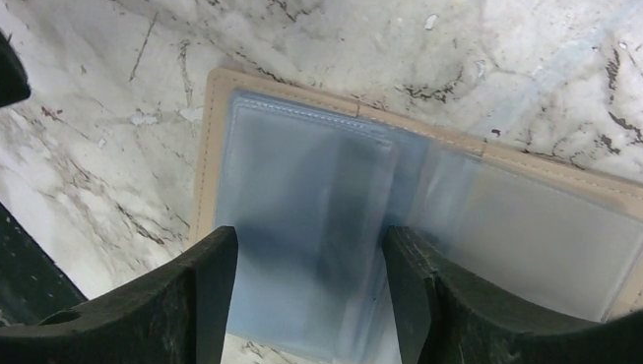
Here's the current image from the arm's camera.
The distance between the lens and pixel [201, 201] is 0.18 m.
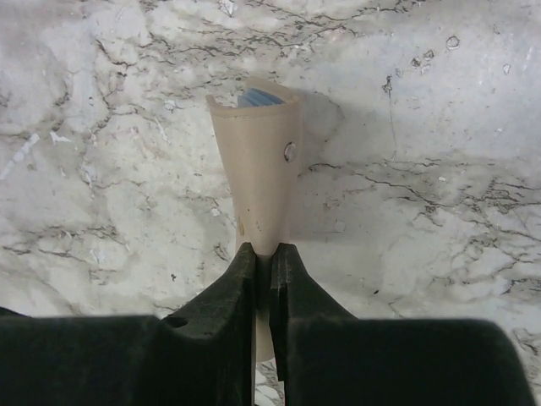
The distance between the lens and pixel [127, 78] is 0.24 m.
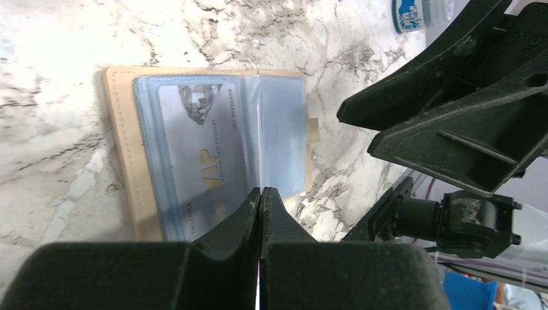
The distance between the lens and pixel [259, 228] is 0.10 m.
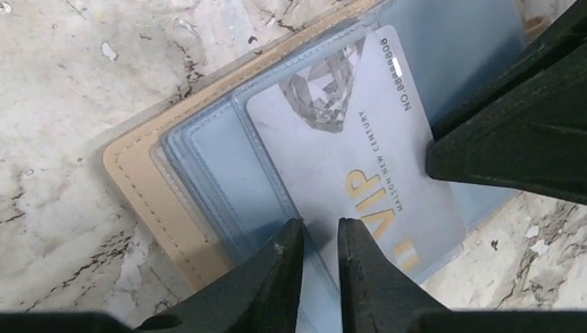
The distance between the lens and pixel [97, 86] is 0.13 m.
